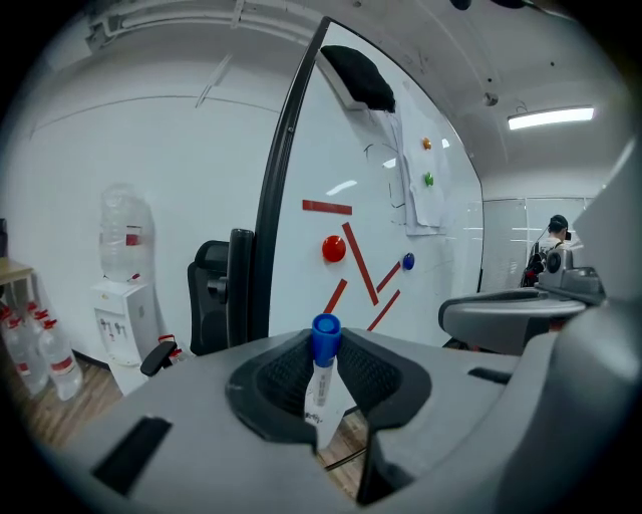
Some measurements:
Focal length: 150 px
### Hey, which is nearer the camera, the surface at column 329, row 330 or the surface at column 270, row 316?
It looks like the surface at column 329, row 330 is nearer.

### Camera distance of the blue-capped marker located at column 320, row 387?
It's 107 mm away.

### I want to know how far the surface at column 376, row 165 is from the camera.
Somewhere near 194 mm.

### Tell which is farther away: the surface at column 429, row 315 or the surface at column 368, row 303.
The surface at column 429, row 315 is the more distant one.

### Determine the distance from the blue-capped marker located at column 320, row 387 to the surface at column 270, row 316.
~82 mm

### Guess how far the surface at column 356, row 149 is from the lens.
176 mm.

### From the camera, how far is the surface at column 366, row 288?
203 mm.

